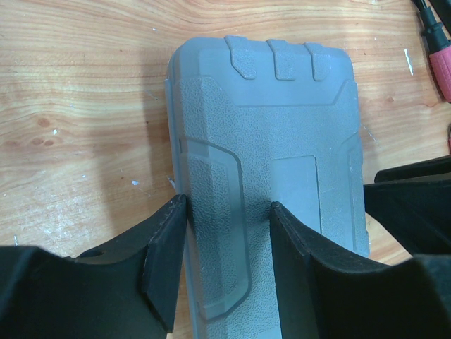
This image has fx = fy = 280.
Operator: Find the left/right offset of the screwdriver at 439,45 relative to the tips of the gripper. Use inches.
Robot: 7.8 to the right
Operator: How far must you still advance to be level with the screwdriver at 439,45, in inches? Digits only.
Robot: 7.3
